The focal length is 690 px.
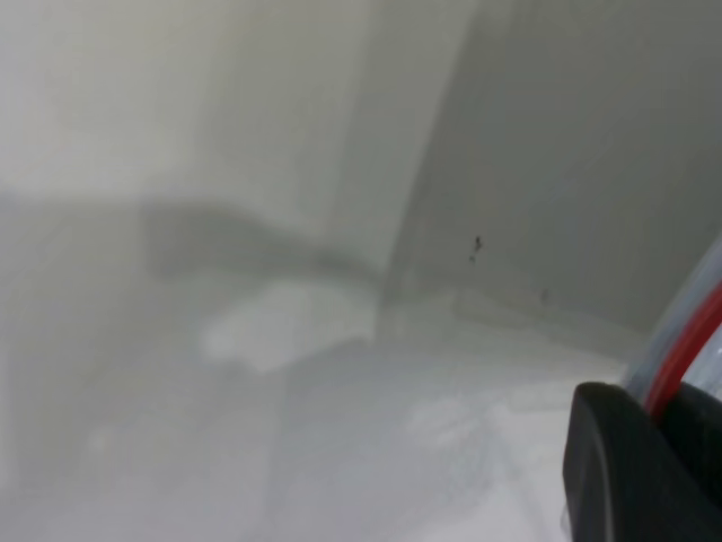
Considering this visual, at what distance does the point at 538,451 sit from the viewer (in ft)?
0.729

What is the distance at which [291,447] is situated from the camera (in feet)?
0.635

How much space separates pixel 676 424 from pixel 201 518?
0.126m

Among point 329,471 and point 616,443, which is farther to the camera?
point 329,471

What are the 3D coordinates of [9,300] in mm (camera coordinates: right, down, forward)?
(-85, 5, 164)

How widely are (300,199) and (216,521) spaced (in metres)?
0.090

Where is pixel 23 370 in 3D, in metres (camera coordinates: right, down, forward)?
(-0.082, 0.022, 0.166)

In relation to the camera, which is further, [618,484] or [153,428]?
[153,428]

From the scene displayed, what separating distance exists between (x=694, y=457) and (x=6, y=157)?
15.5 cm

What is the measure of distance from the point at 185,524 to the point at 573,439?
110mm

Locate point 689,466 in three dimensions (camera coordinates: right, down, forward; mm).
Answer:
(47, 27, 102)

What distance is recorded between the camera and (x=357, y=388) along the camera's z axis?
201 millimetres

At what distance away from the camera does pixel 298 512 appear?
0.196 m

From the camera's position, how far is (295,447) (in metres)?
0.194

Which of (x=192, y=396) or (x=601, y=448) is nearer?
(x=601, y=448)

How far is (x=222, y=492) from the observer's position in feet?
0.616

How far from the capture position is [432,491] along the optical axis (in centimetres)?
21.1

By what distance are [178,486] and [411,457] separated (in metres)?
0.067

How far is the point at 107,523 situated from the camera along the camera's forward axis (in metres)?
0.177

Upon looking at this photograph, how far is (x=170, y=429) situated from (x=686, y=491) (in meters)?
0.131

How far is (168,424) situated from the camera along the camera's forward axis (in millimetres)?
182
